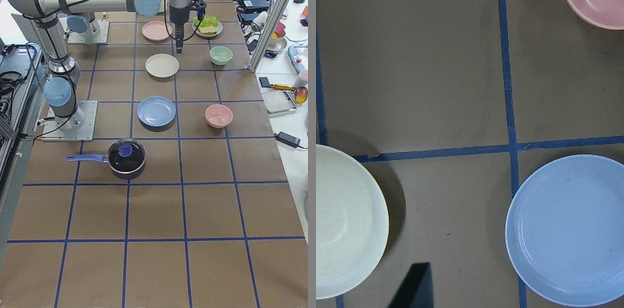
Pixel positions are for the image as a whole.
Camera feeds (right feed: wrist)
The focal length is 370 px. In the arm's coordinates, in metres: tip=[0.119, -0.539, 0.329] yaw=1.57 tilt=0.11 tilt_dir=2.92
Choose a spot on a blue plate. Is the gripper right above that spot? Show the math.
Blue plate: pixel (583, 229)
Spot straight below the gripper: (519, 177)
Error right in the picture ≈ 0.085 m
Error up in the picture ≈ -0.071 m
Picture right, in the arm's axes = (cos(yaw), sin(yaw)) = (cos(1.57), sin(1.57)) = (0.001, 1.000)
Picture up, in the arm's axes = (-sin(yaw), cos(yaw)) = (-1.000, 0.001)
Move = error right · picture right + error up · picture up = 0.085 · (0.001, 1.000) + (-0.071) · (-1.000, 0.001) = (0.071, 0.085) m
Target = tip + move = (0.119, -0.539) + (0.071, 0.085) = (0.190, -0.454) m
Length of the move = √(0.071² + 0.085²) = 0.111 m
Lined up (within 0.02 m)? 0.111 ≥ 0.02, so no
